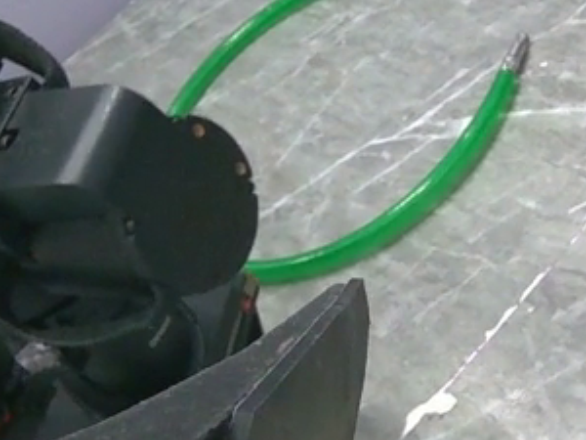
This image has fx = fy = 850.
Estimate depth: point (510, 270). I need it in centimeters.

44.4

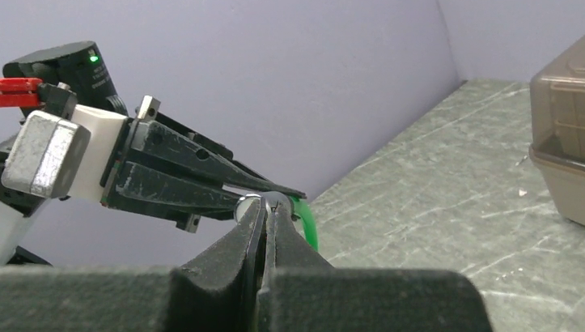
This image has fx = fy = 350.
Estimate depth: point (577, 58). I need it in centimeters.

35.7

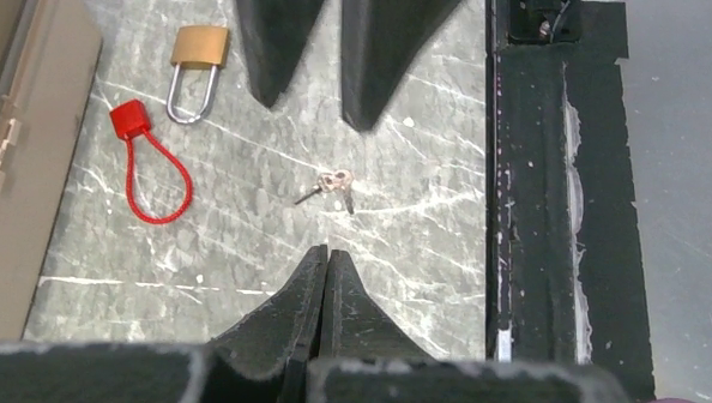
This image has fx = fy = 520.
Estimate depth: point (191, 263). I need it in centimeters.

47.9

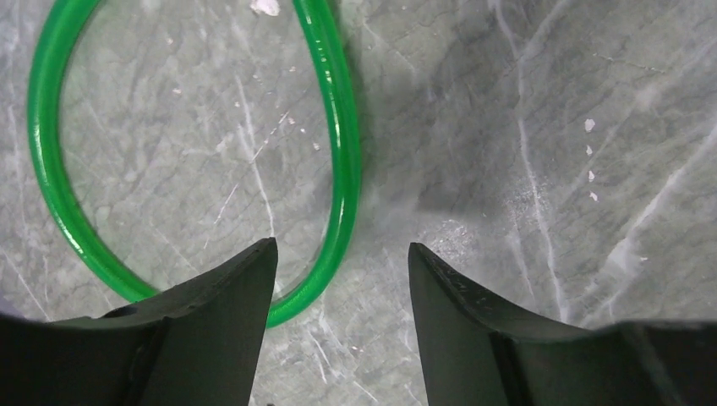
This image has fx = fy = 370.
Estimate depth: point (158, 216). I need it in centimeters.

21.2

